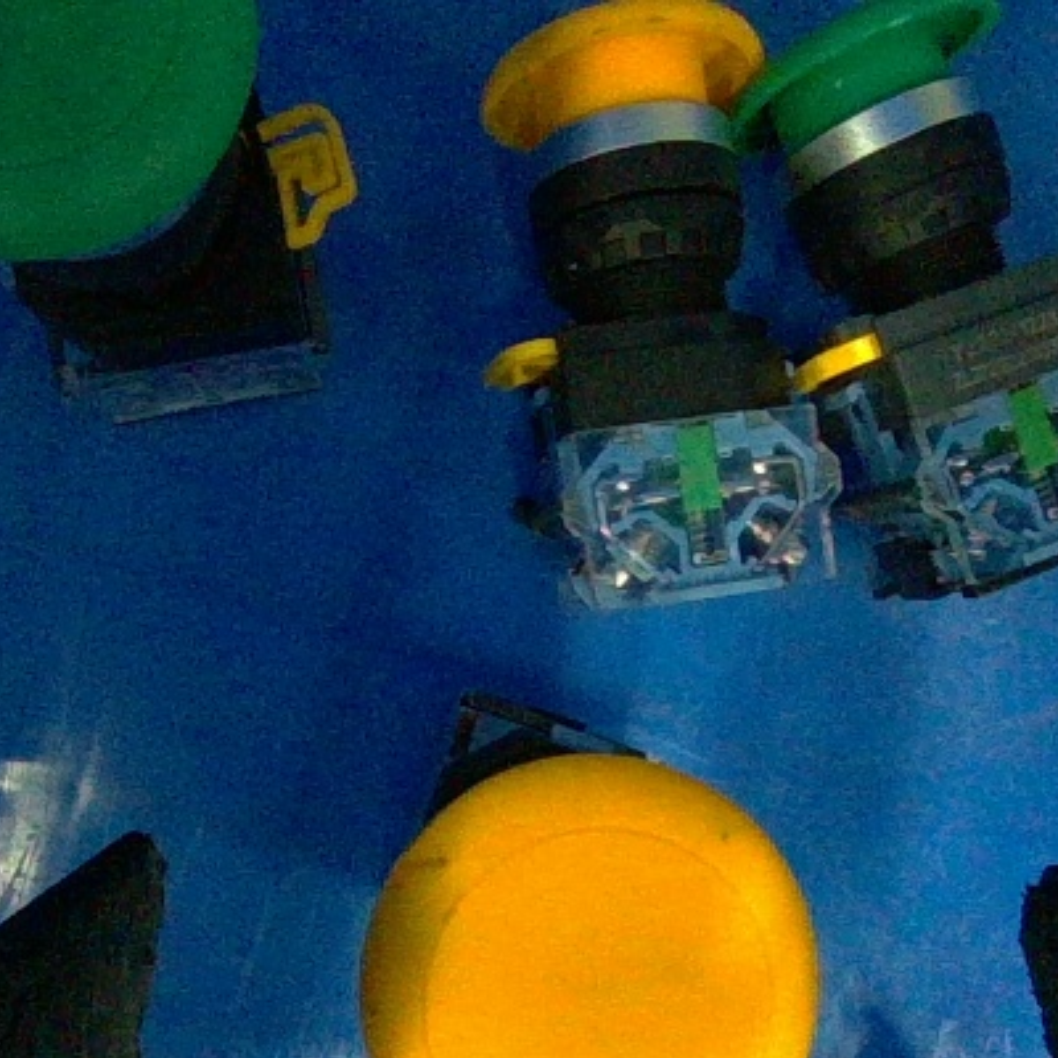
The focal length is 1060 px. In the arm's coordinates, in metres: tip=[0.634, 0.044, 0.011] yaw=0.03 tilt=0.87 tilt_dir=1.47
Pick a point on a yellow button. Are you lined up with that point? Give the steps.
Yellow button: at (591, 987)
Where the gripper would land if lowered vertically: (579, 869)
Gap right in the picture ≈ -0.003 m
Gap up in the picture ≈ -0.012 m
Picture right, in the arm's axes = (cos(yaw), sin(yaw)) = (cos(0.03), sin(0.03)) = (1.000, 0.030)
Picture up, in the arm's axes = (-sin(yaw), cos(yaw)) = (-0.030, 1.000)
Move = gap right × picture right + gap up × picture up = -0.003 × (1.000, 0.030) + (-0.012) × (-0.030, 1.000) = (-0.003, -0.012) m
New position = tip + move = (0.634, 0.044) + (-0.003, -0.012) = (0.631, 0.032) m
Length of the move = √((-0.003)² + (-0.012)²) = 0.012 m
Lined up (within 0.02 m)? 0.012 < 0.02, so yes
